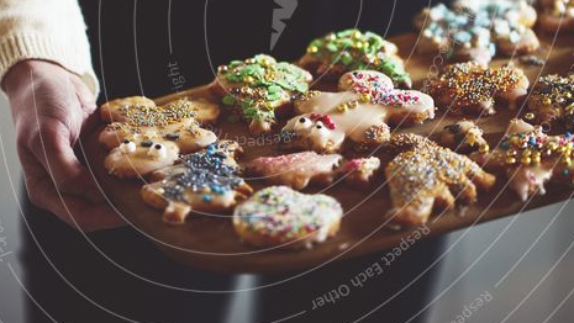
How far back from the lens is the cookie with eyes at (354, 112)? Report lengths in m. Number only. 1.046
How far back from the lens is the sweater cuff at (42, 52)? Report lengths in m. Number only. 1.052
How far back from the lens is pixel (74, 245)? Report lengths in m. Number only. 1.095
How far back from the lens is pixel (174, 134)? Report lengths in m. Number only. 1.025
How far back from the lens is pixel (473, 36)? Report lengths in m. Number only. 1.156
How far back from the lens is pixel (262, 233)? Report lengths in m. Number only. 0.936
